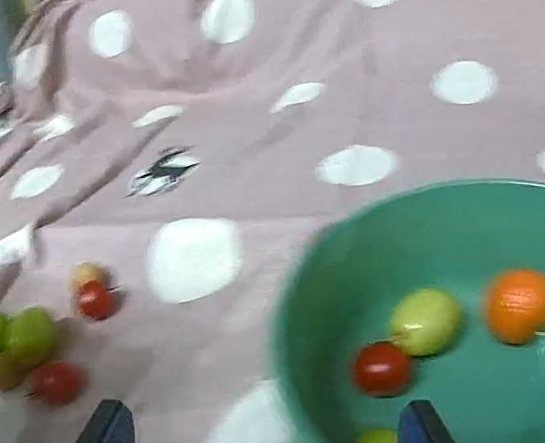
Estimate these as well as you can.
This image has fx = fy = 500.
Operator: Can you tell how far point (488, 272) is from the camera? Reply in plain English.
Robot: From the viewpoint of this photo, point (488, 272) is 271 millimeters away.
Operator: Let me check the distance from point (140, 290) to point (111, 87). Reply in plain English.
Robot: The segment joining point (140, 290) and point (111, 87) has a length of 463 millimeters.
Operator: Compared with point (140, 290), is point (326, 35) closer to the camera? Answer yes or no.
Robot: No.
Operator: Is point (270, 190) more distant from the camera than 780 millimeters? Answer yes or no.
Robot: No.
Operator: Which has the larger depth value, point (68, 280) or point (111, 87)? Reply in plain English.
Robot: Comparing how far point (68, 280) and point (111, 87) are from the camera, the farther is point (111, 87).
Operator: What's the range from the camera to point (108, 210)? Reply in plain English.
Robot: The distance from the camera to point (108, 210) comes out to 458 millimeters.
